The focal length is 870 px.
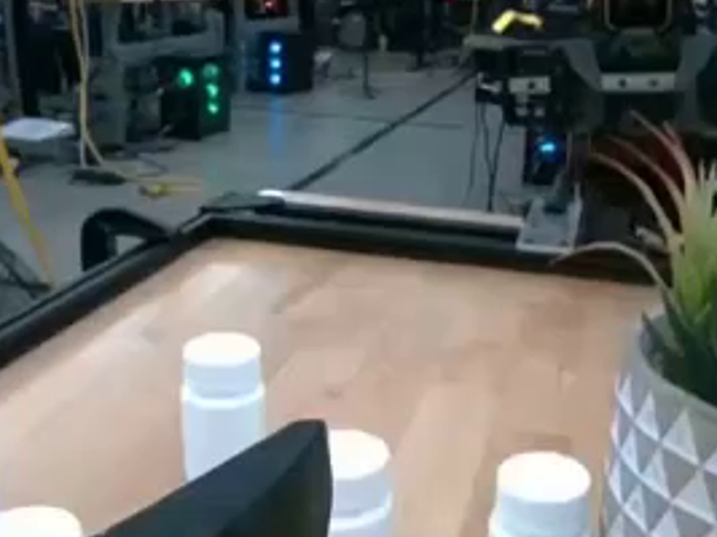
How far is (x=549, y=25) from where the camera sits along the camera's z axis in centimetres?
56.3

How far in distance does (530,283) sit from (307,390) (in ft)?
0.862

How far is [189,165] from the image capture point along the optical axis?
425.6 cm

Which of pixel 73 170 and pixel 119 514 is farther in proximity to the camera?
pixel 73 170

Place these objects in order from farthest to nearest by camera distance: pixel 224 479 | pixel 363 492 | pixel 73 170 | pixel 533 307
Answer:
pixel 73 170 → pixel 533 307 → pixel 363 492 → pixel 224 479

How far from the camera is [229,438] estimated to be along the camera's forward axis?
428mm

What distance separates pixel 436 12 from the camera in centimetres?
494.1

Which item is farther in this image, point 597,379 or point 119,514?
point 597,379

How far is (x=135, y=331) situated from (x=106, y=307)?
0.049m

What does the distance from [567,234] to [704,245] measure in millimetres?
505

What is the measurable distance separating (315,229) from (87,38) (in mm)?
4013

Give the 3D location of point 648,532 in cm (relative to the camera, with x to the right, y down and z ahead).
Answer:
(9.9, 9.1, 28.4)

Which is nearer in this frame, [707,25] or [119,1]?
[707,25]

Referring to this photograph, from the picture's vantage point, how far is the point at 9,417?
510 mm

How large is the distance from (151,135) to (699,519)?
488.3 cm

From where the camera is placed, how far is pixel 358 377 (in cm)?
55.9

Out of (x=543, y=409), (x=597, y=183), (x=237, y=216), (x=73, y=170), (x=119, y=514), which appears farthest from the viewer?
(x=73, y=170)

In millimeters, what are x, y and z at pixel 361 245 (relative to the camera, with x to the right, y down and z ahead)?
(6, -20, 801)

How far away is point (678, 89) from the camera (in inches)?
20.81

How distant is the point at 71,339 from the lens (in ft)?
1.995

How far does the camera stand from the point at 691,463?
10.35 inches

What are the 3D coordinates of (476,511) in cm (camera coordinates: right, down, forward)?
(5.9, 11.9, 42.0)

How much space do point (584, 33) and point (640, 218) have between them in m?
0.248
